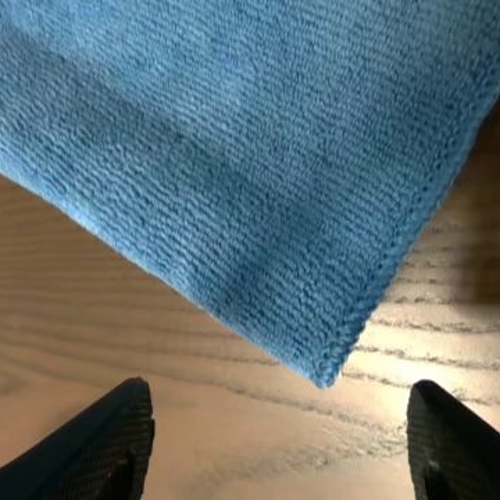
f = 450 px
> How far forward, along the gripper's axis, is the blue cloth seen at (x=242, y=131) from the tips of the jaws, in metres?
0.046
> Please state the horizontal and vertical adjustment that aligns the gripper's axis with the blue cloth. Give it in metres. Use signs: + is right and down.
[-0.009, -0.050]
